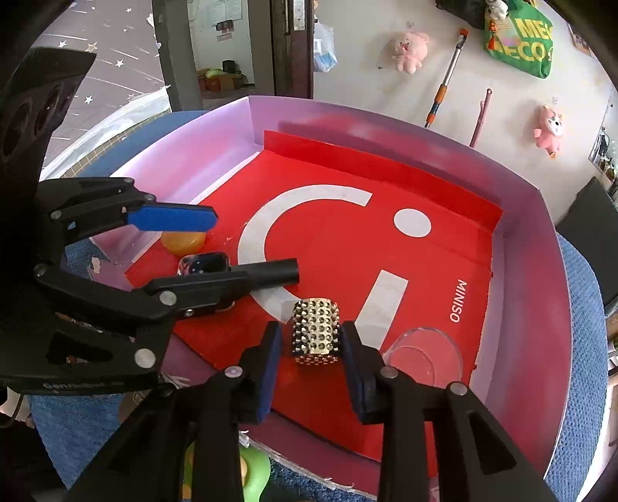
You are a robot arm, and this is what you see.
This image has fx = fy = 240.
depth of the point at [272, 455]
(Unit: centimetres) 6.7 centimetres
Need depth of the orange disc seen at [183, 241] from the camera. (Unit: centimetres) 15.6 centimetres
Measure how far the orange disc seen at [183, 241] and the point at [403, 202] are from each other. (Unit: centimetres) 18.5 centimetres
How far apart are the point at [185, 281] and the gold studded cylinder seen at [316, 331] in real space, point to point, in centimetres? 6.7 centimetres
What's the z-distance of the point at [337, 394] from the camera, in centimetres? 11.4 centimetres
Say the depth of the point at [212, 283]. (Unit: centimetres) 11.0 centimetres
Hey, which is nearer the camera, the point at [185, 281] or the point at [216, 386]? the point at [216, 386]
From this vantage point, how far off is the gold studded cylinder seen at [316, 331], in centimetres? 11.3 centimetres
